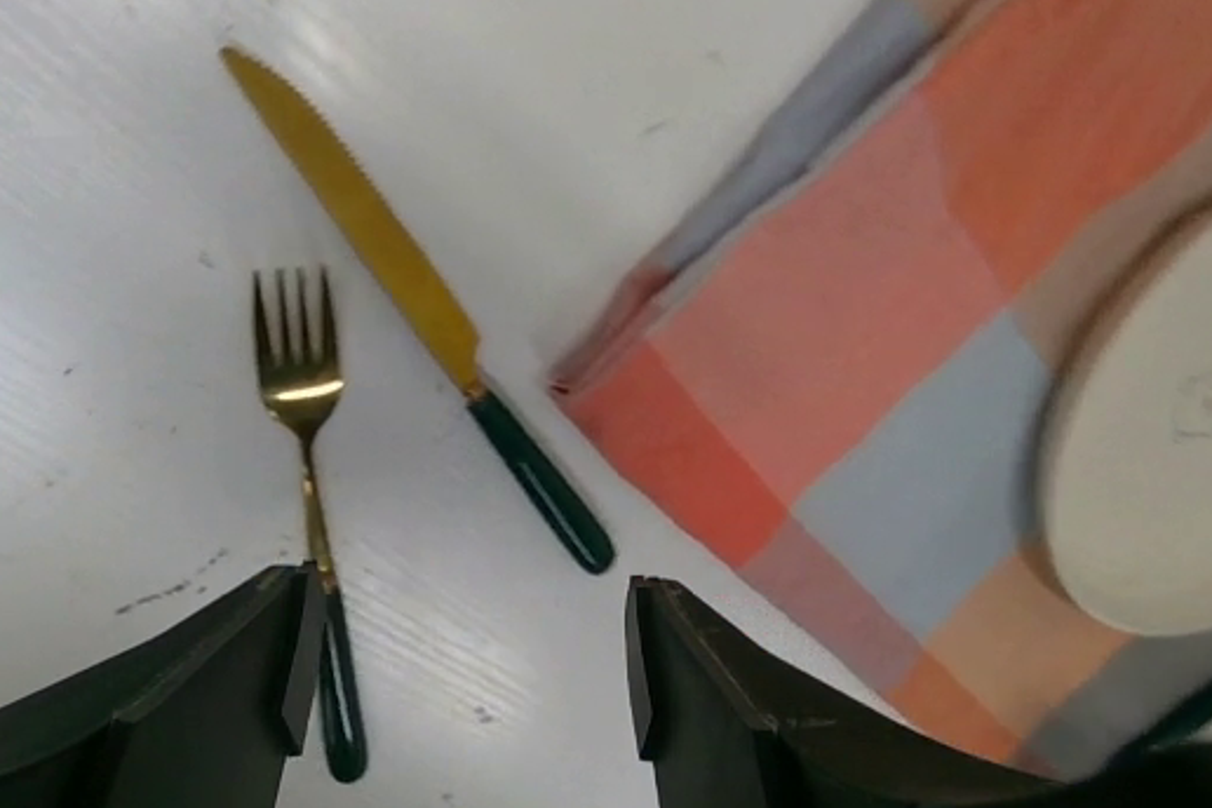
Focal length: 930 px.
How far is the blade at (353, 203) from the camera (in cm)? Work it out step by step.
True span ≈ 10.6 cm
Opposite edges: (244, 54), (477, 371)
Span in the image = √((477 - 244)² + (371 - 54)²) = 393 px
Distance = focal length · true span / span in the image = 930 · 10.6 / 393 = 25.1 cm
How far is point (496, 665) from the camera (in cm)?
33.7
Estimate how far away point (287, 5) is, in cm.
22.9
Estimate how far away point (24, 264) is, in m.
0.24
